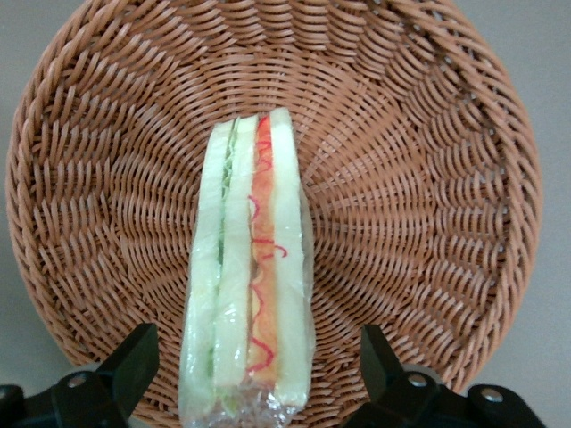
the basket at 419,178 along-axis offset from the fingertips = 61 millimeters
the basket at 419,178 lateral side relative to the gripper = Right
the sandwich at 254,259 sideways correction = Left by 2 millimeters
